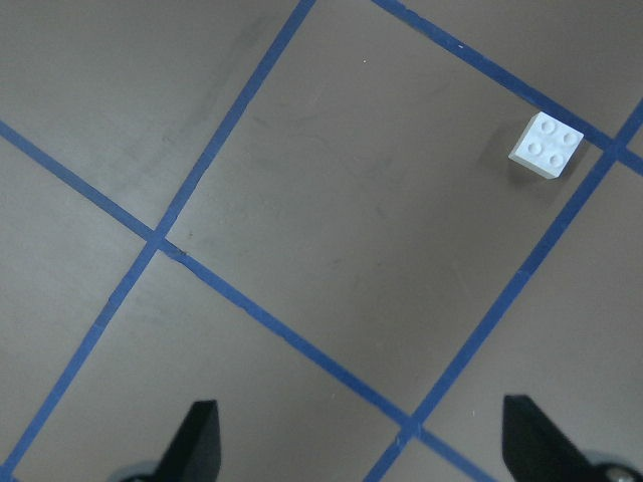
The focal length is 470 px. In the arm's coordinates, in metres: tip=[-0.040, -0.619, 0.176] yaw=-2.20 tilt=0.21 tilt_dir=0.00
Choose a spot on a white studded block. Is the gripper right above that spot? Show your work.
White studded block: pixel (548, 143)
Spot straight below the gripper: (373, 333)
Offset right in the picture ≈ 0.118 m
Offset up in the picture ≈ 0.127 m
Picture right, in the arm's axes = (cos(yaw), sin(yaw)) = (cos(-2.20), sin(-2.20)) = (-0.589, -0.808)
Picture up, in the arm's axes = (-sin(yaw), cos(yaw)) = (0.808, -0.589)
Move = offset right · picture right + offset up · picture up = 0.118 · (-0.589, -0.808) + 0.127 · (0.808, -0.589) = (0.033, -0.170) m
Goal = tip + move = (-0.040, -0.619) + (0.033, -0.170) = (-0.007, -0.789) m
Length of the move = √(0.033² + (-0.170)²) = 0.173 m
Lined up (within 0.02 m)? 0.173 ≥ 0.02, so no
